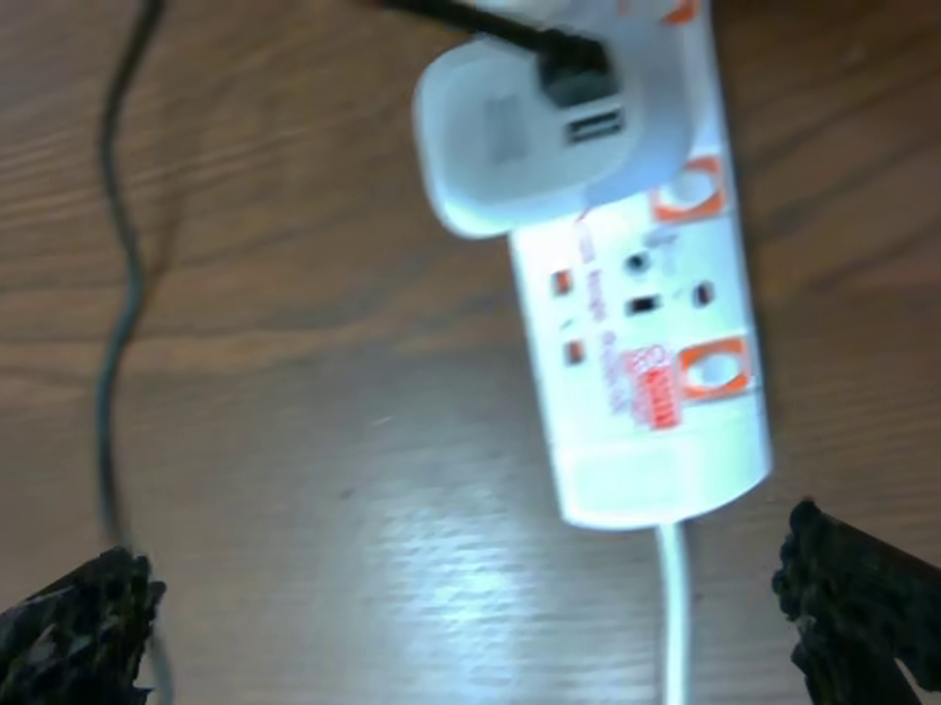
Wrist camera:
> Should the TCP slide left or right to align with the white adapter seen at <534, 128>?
The lateral correction needed for the white adapter seen at <534, 128> is to the right.
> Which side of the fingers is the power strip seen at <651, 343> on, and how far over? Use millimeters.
To line the gripper up with the power strip seen at <651, 343>, it needs to move 64 mm right.
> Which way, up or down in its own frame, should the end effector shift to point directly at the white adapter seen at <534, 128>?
In the end effector's frame, pointing straight at the white adapter seen at <534, 128> requires the gripper to move up.
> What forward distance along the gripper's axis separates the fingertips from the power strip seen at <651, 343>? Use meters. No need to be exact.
The axial distance from the jaws to the power strip seen at <651, 343> is 0.11 m.
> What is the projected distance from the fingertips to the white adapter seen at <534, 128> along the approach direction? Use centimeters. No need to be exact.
The forward offset of the white adapter seen at <534, 128> from the gripper's fingertips along the approach axis is 9 cm.
